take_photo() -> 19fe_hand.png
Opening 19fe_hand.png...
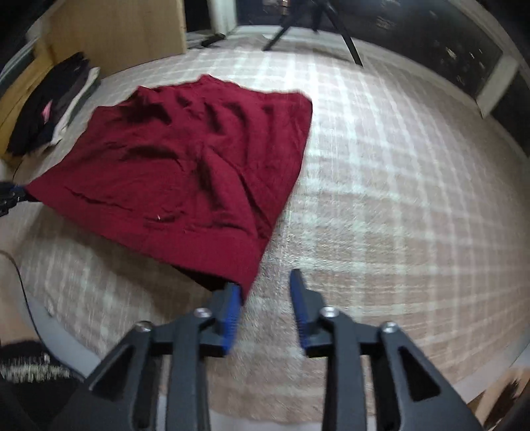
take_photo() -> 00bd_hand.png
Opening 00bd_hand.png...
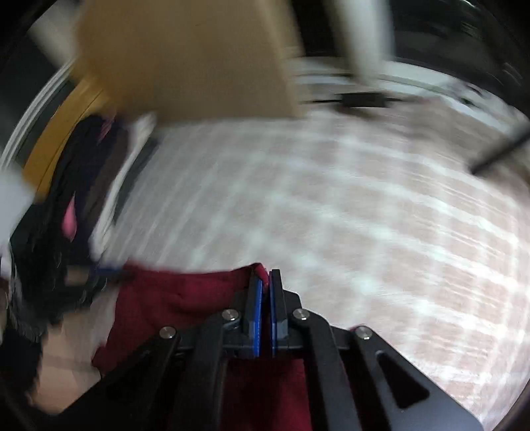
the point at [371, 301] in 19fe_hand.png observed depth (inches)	5.7
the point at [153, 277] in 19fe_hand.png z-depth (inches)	5.9
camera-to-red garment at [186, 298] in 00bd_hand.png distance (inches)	4.8
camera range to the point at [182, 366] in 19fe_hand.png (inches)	1.8
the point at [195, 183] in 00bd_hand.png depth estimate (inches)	6.7
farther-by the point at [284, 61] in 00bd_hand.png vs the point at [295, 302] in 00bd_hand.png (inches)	2.8
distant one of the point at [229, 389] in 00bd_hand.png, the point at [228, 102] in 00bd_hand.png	point at [228, 102] in 00bd_hand.png
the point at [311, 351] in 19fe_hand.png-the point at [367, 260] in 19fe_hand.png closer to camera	point at [311, 351] in 19fe_hand.png
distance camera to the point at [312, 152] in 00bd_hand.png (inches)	5.6
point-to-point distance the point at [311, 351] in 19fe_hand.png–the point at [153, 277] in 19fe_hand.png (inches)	5.6
